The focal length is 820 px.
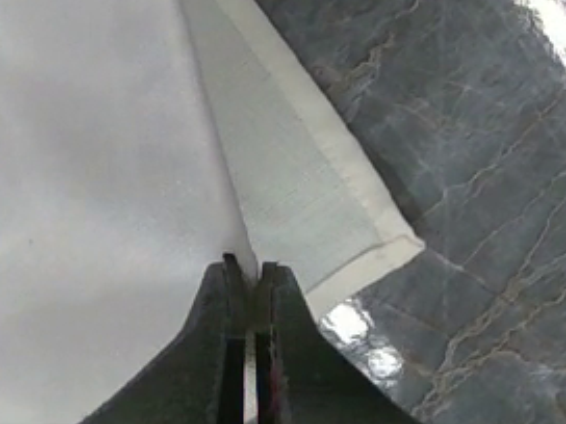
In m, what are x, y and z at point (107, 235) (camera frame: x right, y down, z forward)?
(-0.051, 0.007, 0.235)

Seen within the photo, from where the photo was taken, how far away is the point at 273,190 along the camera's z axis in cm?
24.9

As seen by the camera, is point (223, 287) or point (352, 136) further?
point (352, 136)

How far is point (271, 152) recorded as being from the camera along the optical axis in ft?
0.800

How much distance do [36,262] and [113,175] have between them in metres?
0.042

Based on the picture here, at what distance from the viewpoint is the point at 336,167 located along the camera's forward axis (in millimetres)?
243

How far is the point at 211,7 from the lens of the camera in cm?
22.8

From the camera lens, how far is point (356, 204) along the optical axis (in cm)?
24.6

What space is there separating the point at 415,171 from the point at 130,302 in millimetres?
92

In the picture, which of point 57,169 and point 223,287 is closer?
point 223,287

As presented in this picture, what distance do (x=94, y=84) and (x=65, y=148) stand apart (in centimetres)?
2.1

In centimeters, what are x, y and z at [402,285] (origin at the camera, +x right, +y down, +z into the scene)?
(3.7, 2.3, 25.6)

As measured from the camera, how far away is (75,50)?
0.224 metres

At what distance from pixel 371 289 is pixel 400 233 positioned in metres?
0.022

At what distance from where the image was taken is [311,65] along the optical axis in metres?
0.231

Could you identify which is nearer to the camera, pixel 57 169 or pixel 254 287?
pixel 254 287

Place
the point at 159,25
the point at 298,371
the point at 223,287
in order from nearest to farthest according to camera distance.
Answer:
the point at 298,371 < the point at 223,287 < the point at 159,25

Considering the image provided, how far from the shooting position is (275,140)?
0.794ft

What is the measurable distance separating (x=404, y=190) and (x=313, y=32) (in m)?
0.054

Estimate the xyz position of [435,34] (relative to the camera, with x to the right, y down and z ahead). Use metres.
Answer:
(0.042, -0.049, 0.223)

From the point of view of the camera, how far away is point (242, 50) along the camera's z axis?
0.232 meters

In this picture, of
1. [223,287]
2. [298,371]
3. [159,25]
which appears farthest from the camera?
[159,25]

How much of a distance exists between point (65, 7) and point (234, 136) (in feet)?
0.200
